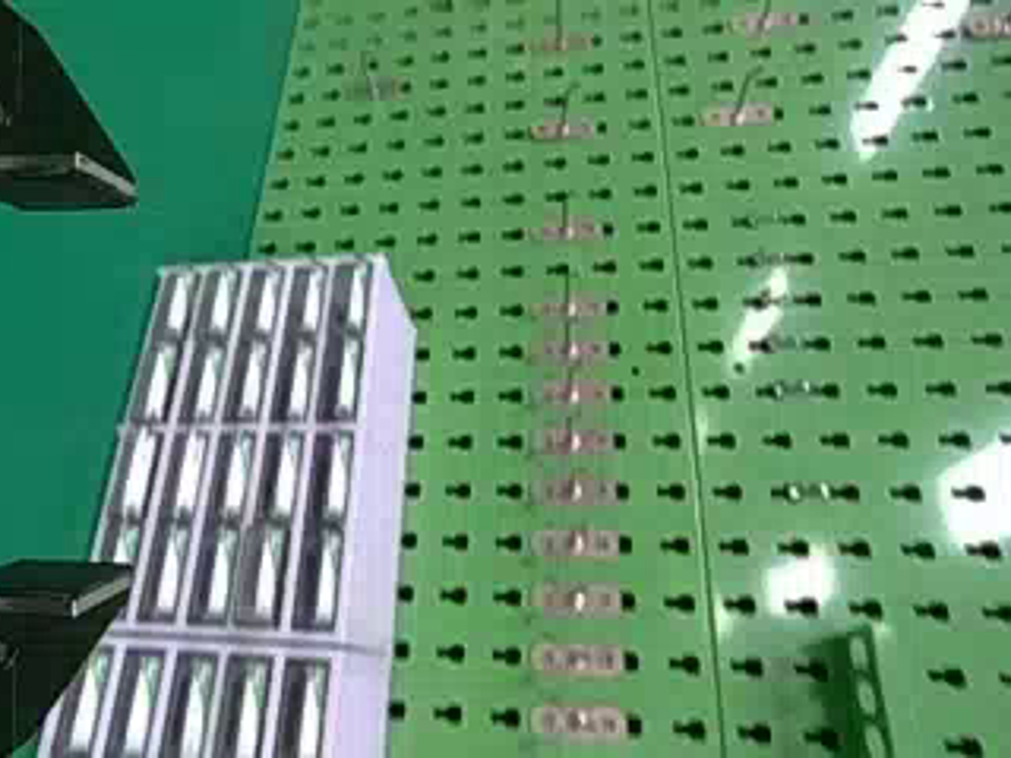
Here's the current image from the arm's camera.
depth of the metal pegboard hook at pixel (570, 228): 76.6 cm.
